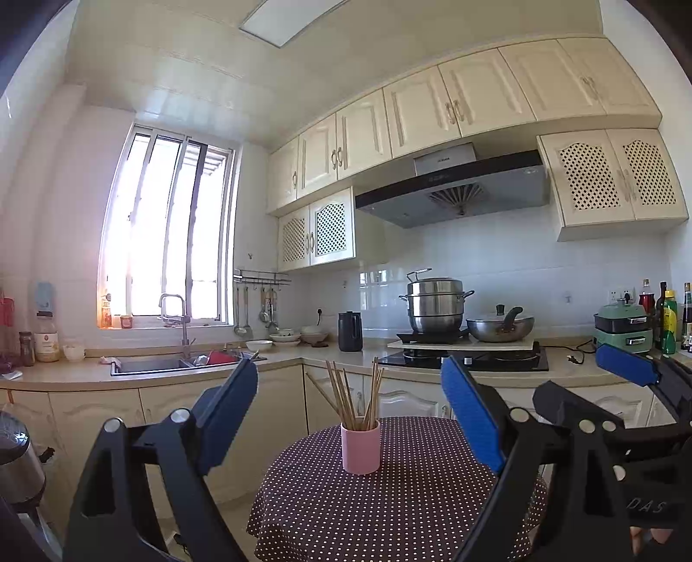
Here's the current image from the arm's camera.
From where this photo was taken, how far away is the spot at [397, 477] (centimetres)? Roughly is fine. 42 cm.
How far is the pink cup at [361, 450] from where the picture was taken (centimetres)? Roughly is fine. 44 cm.
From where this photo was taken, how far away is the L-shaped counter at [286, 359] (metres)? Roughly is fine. 1.27 m.
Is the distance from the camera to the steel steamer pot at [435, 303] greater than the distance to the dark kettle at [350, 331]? No.
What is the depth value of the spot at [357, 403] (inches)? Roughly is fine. 43 in.
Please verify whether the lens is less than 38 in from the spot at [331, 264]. No.
